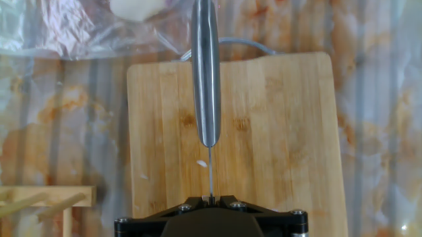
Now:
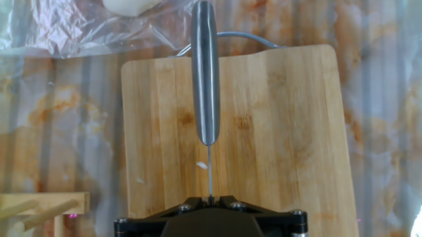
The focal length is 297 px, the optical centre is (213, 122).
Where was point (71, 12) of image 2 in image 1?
[80, 17]
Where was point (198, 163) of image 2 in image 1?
[198, 161]
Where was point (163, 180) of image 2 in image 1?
[165, 177]
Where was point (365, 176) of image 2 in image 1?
[356, 177]
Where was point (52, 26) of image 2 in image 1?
[61, 29]
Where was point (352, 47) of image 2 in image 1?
[347, 54]
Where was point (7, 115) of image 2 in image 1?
[18, 113]
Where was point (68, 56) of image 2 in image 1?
[76, 58]
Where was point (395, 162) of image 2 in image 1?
[384, 163]
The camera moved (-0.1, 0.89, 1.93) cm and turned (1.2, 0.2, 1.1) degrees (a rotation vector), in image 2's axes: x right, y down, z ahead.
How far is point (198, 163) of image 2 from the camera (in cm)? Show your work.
Same point in image 1: (198, 161)
Lens distortion: small
Without the rotation = (198, 161) rotated by (-1.2, -0.2, -1.1) degrees = (198, 168)
Parallax in y = 168 - 163 = 5 px, too small to triangulate
Depth: about 31.6 cm
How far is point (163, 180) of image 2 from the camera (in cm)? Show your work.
Same point in image 1: (165, 177)
Lens distortion: small
Without the rotation = (165, 177) rotated by (-1.2, -0.2, -1.1) degrees = (165, 184)
Parallax in y = 184 - 180 = 4 px, too small to triangulate
Depth: about 31.7 cm
